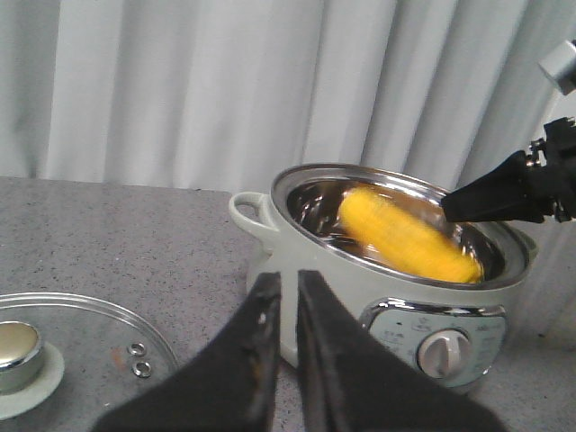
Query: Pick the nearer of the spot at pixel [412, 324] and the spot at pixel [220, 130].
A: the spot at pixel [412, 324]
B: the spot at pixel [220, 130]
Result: A
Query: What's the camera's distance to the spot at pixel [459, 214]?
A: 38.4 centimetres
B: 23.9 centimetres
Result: A
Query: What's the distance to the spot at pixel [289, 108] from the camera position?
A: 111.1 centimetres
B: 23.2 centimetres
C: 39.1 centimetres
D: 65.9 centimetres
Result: D
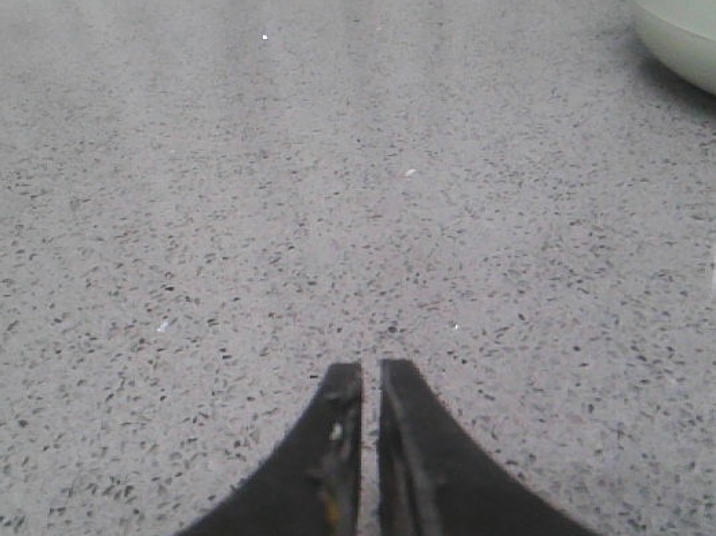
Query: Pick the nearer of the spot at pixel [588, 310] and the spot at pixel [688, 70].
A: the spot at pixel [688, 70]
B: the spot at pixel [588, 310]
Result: B
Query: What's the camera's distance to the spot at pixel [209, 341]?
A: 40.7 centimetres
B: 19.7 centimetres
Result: B
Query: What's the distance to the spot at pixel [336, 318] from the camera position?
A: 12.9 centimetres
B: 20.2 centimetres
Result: B
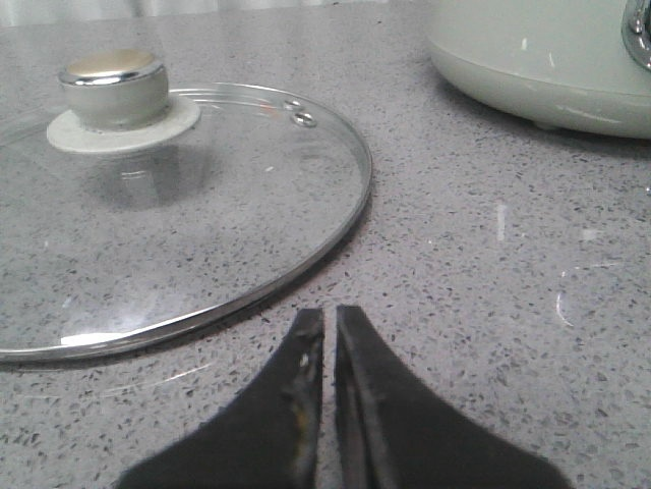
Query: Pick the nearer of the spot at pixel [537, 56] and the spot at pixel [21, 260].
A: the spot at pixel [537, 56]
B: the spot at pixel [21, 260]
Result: B
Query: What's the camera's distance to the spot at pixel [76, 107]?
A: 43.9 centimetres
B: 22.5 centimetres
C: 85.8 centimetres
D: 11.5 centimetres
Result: B
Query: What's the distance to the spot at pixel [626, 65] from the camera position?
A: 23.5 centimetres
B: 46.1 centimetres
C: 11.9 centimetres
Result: A
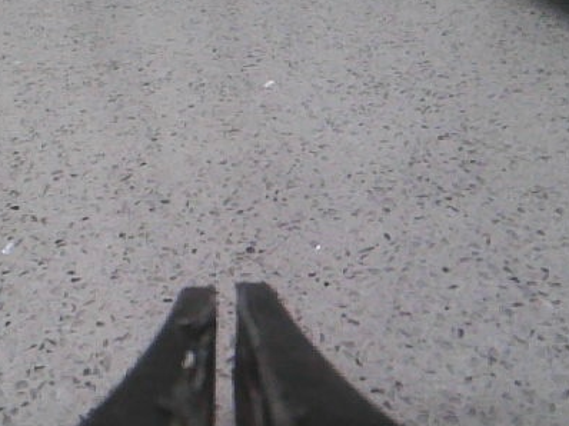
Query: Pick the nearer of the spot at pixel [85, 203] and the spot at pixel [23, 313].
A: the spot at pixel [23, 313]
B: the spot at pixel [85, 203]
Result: A
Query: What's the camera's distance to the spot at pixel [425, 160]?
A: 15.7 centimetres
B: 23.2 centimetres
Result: B
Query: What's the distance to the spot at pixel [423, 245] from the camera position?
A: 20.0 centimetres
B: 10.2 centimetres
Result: A
